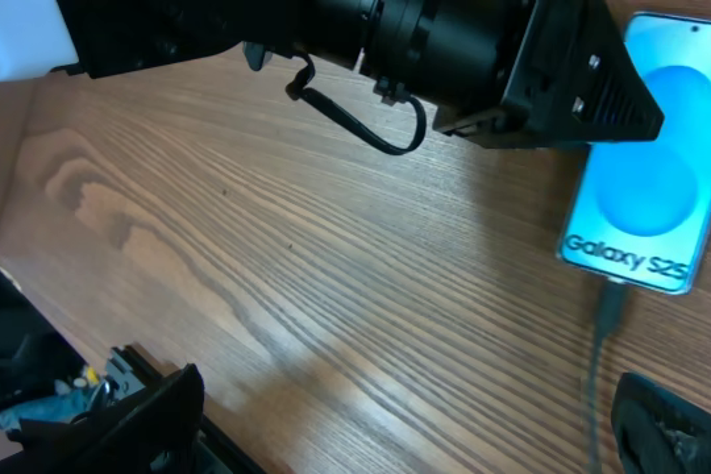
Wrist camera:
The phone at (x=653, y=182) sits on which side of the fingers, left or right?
Right!

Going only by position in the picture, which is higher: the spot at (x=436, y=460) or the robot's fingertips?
The robot's fingertips.

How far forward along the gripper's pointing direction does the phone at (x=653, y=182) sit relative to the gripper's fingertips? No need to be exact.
Approx. 16 centimeters.

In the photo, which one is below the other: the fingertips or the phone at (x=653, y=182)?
The fingertips.

